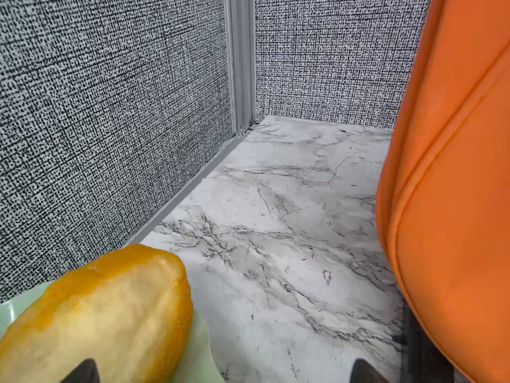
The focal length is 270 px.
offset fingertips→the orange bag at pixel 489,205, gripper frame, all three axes right by 12.3 cm, up by 3.6 cm and forward by 5.1 cm
